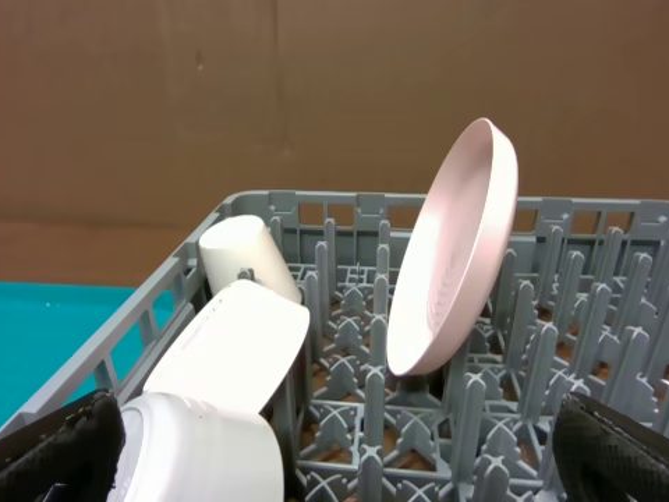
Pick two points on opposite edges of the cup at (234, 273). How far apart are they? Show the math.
True size ≈ 6.5 cm
Edges: (210, 285), (281, 252)
Size in pixels = sqrt((281 - 210)^2 + (285 - 252)^2) = 78 px
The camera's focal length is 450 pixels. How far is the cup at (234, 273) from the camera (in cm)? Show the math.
Depth = focal length * true size / size in pixels = 450 * 6.5 / 78 = 37.5 cm
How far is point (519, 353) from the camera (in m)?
0.35
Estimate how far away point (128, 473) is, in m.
0.15
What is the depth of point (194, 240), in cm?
38.3
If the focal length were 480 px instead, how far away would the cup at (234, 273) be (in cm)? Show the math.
Depth = focal length * true size / size in pixels = 480 * 6.5 / 78 = 40.0 cm
